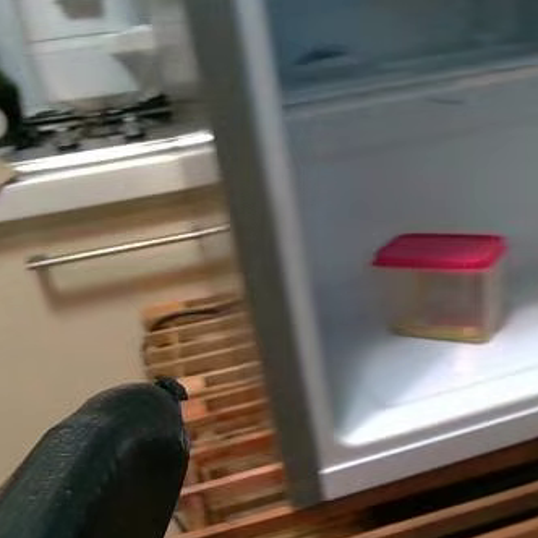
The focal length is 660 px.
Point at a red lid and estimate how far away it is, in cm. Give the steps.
Position in the image: (410, 251)
Opposite edges: (378, 251), (504, 251)
Apparent size = 504 - 378 = 126 px
Physical size ≈ 9.7 cm
Depth = focal length · physical size / apparent size = 660 · 9.7 / 126 = 50.8 cm
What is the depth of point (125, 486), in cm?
7.4
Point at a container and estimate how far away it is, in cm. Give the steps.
Position in the image: (443, 277)
Opposite edges: (382, 285), (503, 289)
Apparent size = √((503 - 382)² + (289 - 285)²) = 121 px
Physical size ≈ 9.4 cm
Depth = focal length · physical size / apparent size = 660 · 9.4 / 121 = 51.3 cm
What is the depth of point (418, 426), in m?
0.425
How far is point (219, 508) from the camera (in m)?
0.468
